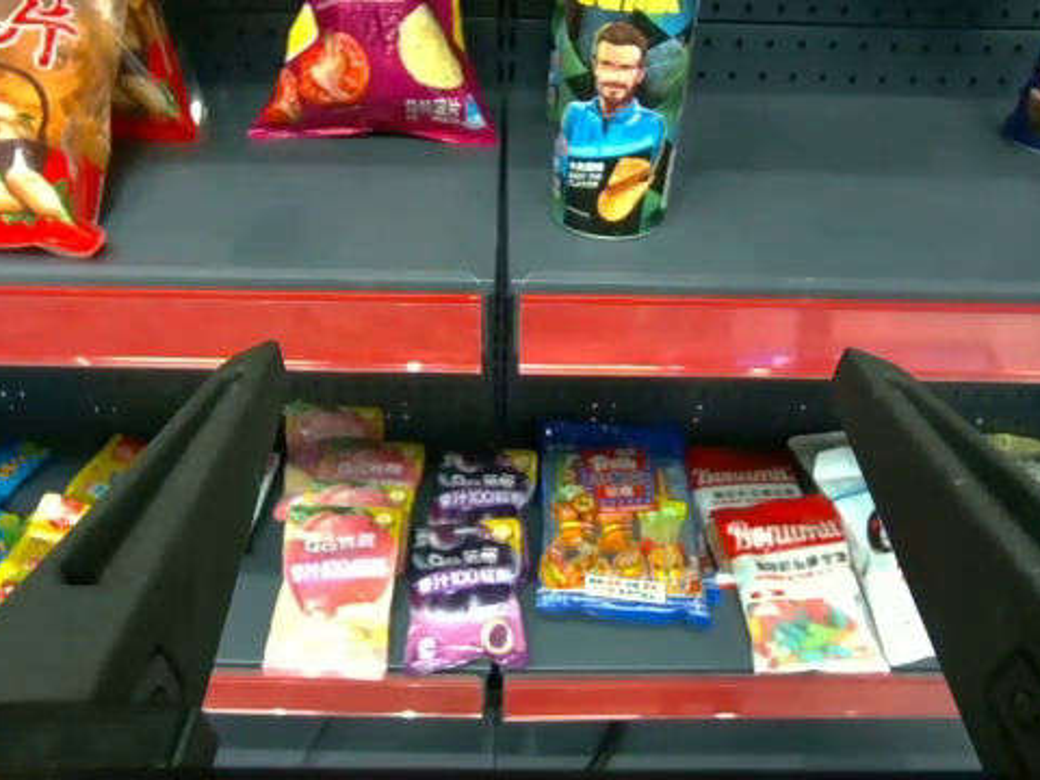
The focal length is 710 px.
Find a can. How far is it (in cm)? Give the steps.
Location: (625, 42)
Endpoints: (558, 117), (680, 119)
Size in pixels = √((680 − 558)² + (119 − 117)²) = 122 px
Real size ≈ 6.1 cm
Depth = focal length × real size / size in pixels = 710 × 6.1 / 122 = 35.5 cm
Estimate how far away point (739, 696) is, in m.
0.648
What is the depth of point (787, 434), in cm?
82.9
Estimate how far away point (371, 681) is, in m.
0.619
